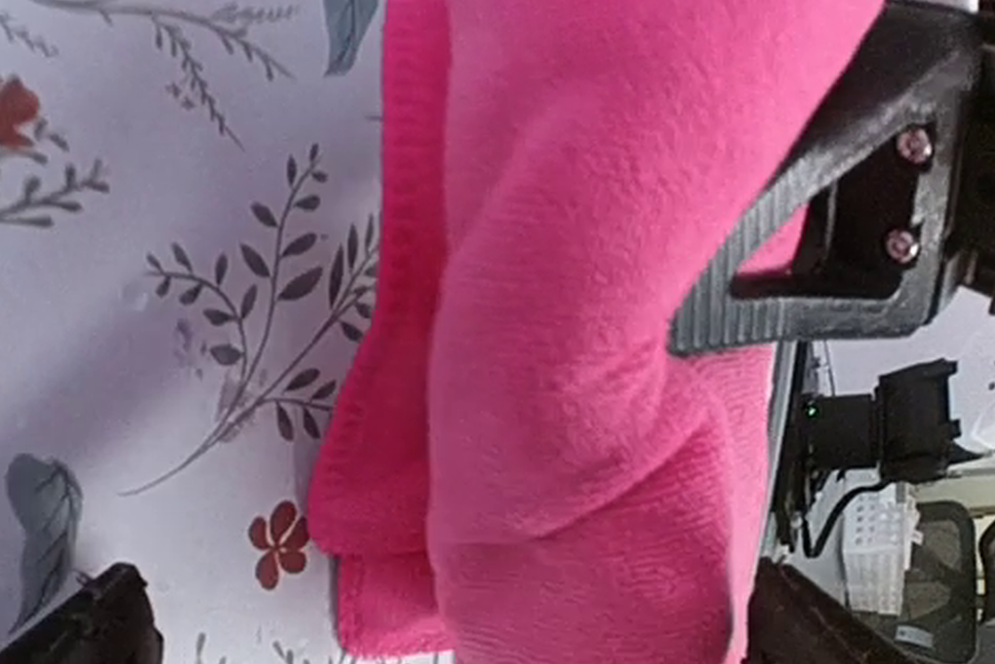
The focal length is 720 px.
The three-part move needed to put the fingertips on the pink towel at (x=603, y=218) is 17 millimeters to the right, 56 millimeters up and 12 millimeters forward.
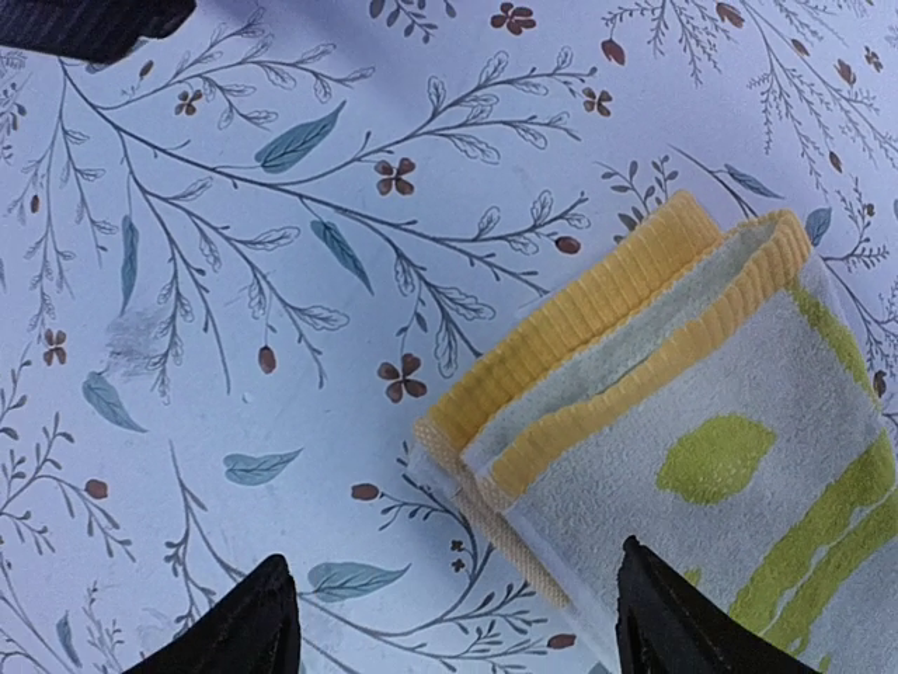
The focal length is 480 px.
The three-part move needed to put the fingertips on the lime-yellow patterned towel at (x=702, y=421) is 71 millimeters to the right, 12 millimeters up and 38 millimeters forward.
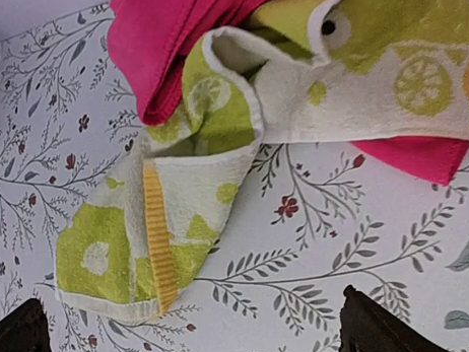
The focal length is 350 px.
The three-part move needed to put the fingertips on the hot pink towel at (x=199, y=14) is 4 millimeters to the right, 73 millimeters up and 136 millimeters forward.
